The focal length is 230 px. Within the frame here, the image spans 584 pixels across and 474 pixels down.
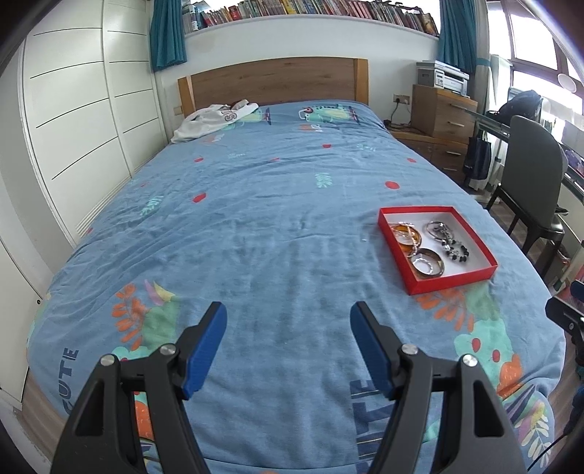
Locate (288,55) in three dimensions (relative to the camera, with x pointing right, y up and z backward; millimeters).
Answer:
(0, 1501, -1303)

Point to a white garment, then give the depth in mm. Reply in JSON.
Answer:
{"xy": [215, 118], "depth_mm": 1258}

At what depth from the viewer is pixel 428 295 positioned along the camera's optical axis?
1.004 ft

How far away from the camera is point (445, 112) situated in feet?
3.95

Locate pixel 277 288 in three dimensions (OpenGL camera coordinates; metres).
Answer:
(-0.018, -0.068, -0.350)

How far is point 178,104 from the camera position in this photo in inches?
60.96

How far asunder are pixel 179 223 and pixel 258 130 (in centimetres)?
88.9

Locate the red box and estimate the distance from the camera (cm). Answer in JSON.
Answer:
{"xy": [453, 284], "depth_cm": 30.1}

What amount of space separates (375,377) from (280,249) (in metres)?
0.34

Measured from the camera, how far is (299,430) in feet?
0.64

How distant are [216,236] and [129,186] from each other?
2.317 ft

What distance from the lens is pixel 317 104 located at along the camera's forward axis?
4.294 ft

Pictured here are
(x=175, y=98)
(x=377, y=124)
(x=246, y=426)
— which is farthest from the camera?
(x=175, y=98)

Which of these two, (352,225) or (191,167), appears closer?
(352,225)

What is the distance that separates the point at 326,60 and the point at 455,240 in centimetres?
170.8

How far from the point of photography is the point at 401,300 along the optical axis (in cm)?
30.8

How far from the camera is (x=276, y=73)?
138.1cm

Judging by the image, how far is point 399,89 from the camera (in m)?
1.45

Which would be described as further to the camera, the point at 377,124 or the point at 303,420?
the point at 377,124
